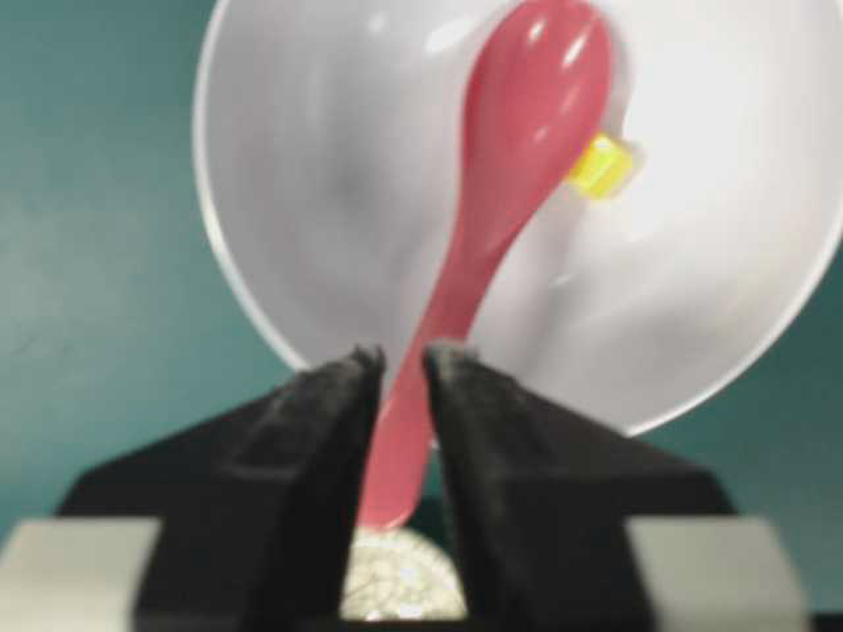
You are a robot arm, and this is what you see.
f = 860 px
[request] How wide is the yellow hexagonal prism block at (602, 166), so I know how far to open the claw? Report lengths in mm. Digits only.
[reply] 14
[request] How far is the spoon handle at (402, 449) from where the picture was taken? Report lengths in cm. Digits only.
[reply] 20.8
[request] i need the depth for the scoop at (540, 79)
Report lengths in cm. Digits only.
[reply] 24.1
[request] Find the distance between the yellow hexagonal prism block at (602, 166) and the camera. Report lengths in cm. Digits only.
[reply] 23.9
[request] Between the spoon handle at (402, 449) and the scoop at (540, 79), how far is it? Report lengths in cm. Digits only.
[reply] 11.2
